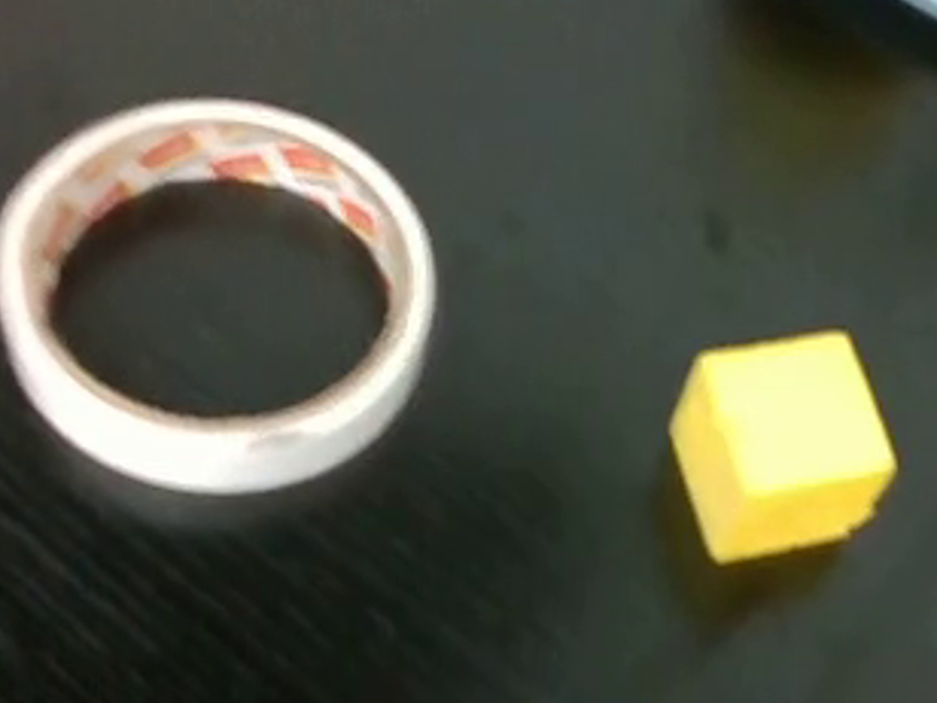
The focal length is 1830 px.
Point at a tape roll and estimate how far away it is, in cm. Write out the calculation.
Location: (147, 147)
Edges: (212, 101), (212, 491)
Apparent size = 491 − 101 = 390 px
Actual size ≈ 8.6 cm
Depth = focal length × actual size / apparent size = 1830 × 8.6 / 390 = 40.4 cm
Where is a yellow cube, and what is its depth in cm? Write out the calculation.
Location: (783, 451)
Edges: (762, 346), (804, 546)
Apparent size = √((804 − 762)² + (546 − 346)²) = 204 px
Actual size ≈ 4.5 cm
Depth = focal length × actual size / apparent size = 1830 × 4.5 / 204 = 40.4 cm
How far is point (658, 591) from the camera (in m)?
0.39
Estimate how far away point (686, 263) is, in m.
0.43
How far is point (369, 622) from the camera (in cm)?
37.5
